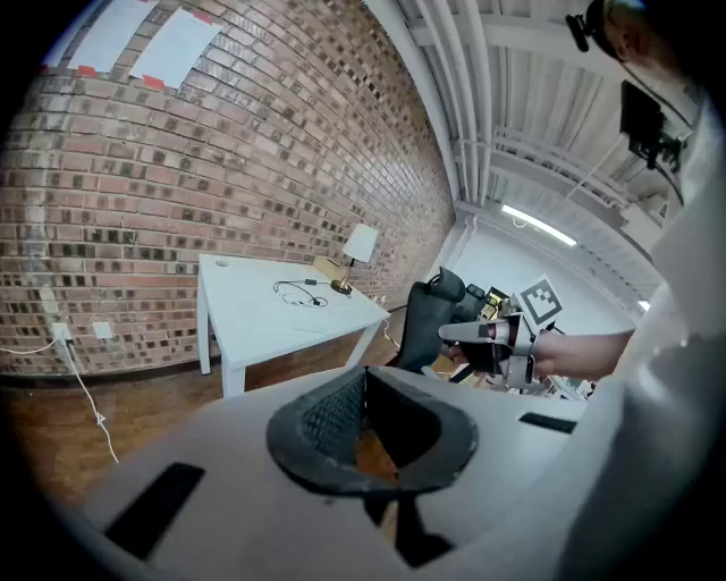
pixel x=218, y=291 depth value = 0.455 meters
pixel x=517, y=255 observed depth = 2.765 meters
camera depth of pixel x=382, y=303 = 2.548 meters
pixel x=329, y=264 camera range = 1.057 meters
larger camera distance pixel x=250, y=210 or pixel x=314, y=211 = pixel x=314, y=211
pixel x=218, y=291 ↔ pixel x=382, y=303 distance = 2.242 meters
camera-to-pixel x=394, y=161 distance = 1.180 meters
